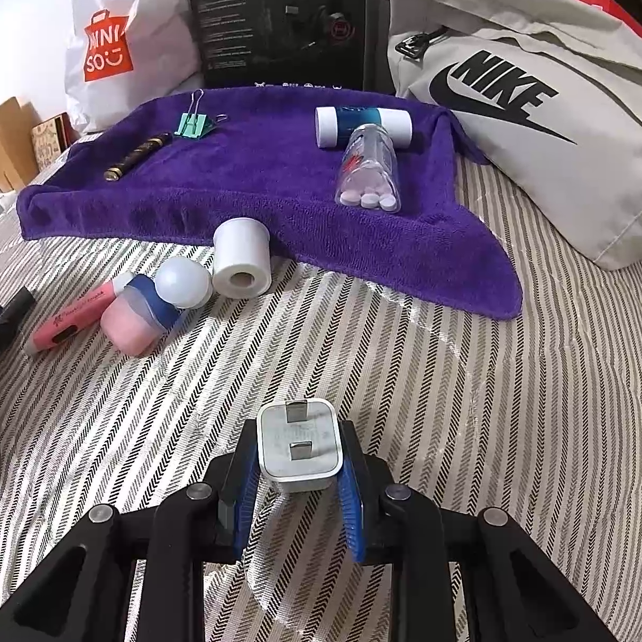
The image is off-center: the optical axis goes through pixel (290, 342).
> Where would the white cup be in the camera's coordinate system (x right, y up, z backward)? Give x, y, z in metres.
(-0.026, 0.040, -0.143)
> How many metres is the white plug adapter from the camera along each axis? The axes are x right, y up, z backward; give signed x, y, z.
(0.000, -0.031, -0.098)
